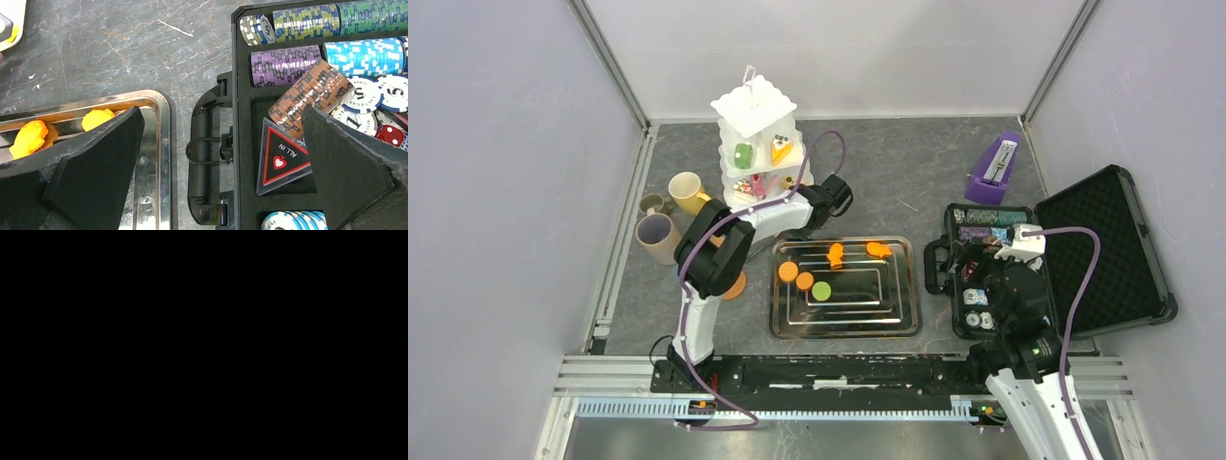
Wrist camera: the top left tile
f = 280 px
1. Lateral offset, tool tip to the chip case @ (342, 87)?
98 mm to the right or so.
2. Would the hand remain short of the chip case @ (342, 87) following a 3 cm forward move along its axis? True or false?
True.
